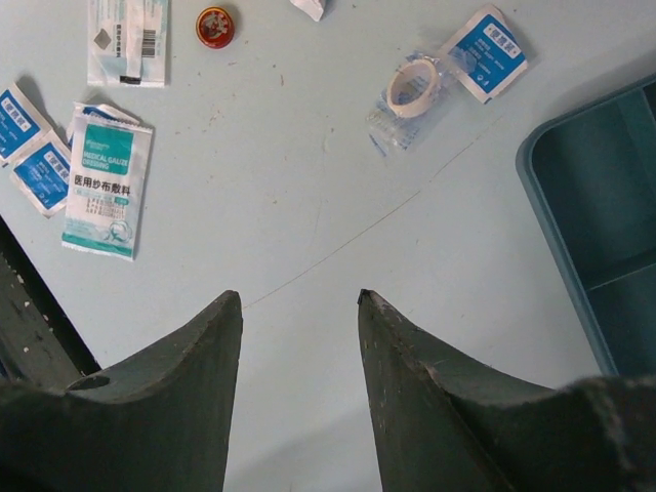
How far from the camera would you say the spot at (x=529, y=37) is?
11.6in
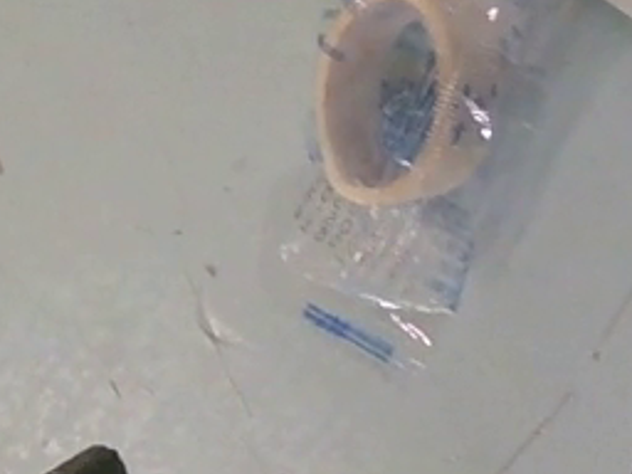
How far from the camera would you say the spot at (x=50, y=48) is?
8.1in
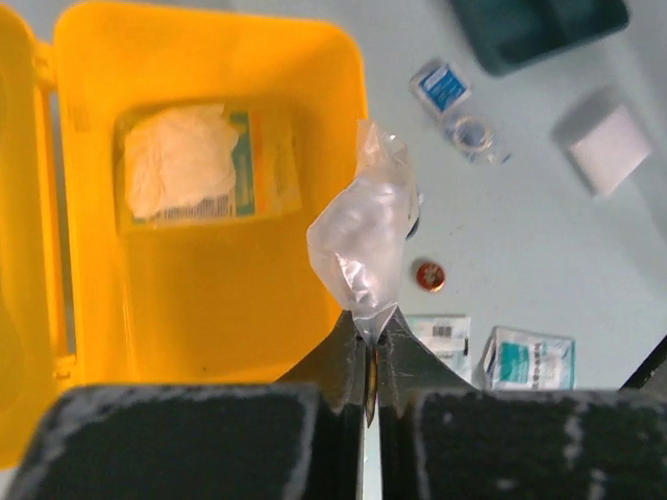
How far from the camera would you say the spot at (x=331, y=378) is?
3.3in
